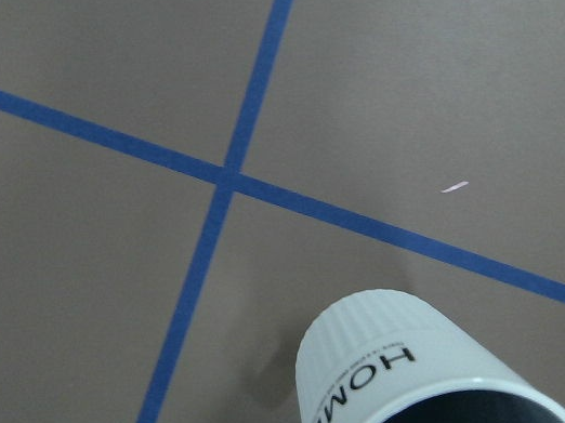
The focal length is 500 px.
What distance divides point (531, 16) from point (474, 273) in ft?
0.469

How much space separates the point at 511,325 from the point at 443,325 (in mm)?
124

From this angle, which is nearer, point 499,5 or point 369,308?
point 369,308

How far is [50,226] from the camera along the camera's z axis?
25.7cm

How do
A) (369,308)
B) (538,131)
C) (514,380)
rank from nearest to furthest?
(514,380) → (369,308) → (538,131)

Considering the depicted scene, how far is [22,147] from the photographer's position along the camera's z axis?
25.7 cm

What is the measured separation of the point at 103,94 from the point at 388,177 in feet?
0.509

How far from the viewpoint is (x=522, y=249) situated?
0.272 metres

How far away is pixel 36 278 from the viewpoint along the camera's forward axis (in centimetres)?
25.6

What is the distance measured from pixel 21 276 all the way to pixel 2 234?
0.077 ft

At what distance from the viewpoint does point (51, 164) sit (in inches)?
10.15

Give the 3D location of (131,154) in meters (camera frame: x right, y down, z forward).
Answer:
(-0.078, -0.030, 0.260)

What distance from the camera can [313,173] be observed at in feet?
0.873

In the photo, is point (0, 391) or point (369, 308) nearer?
point (369, 308)

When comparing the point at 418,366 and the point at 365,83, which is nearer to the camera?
the point at 418,366

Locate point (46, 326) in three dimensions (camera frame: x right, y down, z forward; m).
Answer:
(-0.122, 0.059, 0.255)

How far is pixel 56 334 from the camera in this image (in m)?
0.256

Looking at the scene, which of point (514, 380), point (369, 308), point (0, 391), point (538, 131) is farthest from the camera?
point (538, 131)

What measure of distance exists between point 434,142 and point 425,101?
0.89 inches

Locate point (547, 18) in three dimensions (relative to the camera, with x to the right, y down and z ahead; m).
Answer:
(0.144, -0.105, 0.276)

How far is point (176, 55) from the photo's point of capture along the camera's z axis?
0.263 meters

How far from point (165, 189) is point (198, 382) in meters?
0.102

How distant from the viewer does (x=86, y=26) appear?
0.261 m
